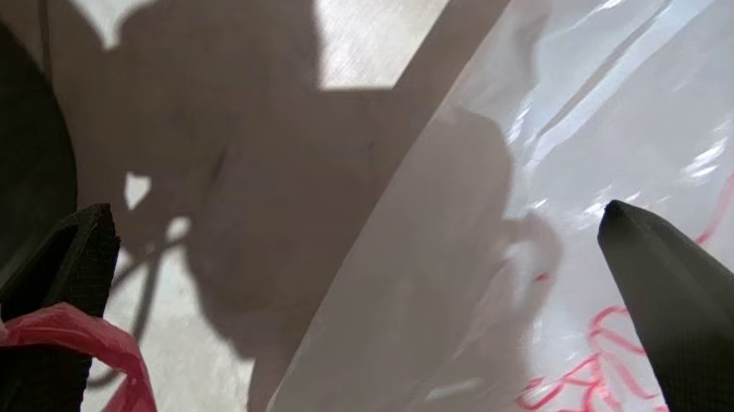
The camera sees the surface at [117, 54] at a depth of 0.258 m.
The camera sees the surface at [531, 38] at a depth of 0.195 m.
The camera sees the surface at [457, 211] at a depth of 0.217 m.
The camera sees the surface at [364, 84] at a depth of 0.277 m.
